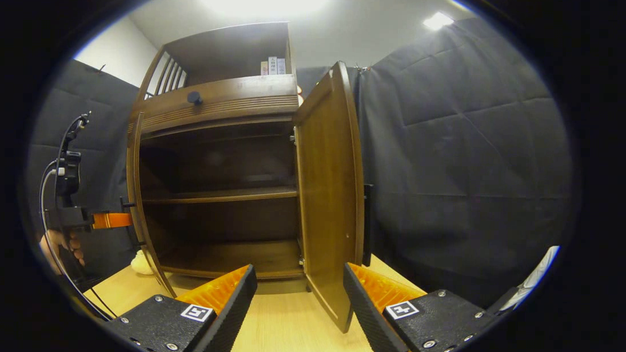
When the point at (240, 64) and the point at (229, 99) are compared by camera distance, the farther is the point at (240, 64).
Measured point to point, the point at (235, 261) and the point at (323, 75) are 154.3 cm apart.
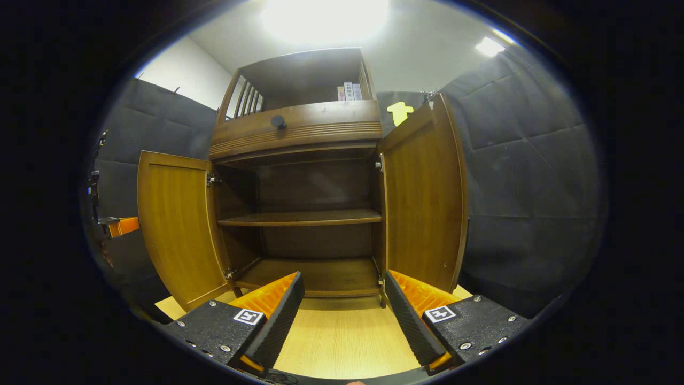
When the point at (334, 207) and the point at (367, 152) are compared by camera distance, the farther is the point at (334, 207).
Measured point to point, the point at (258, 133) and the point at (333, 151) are 23.7 cm apart.
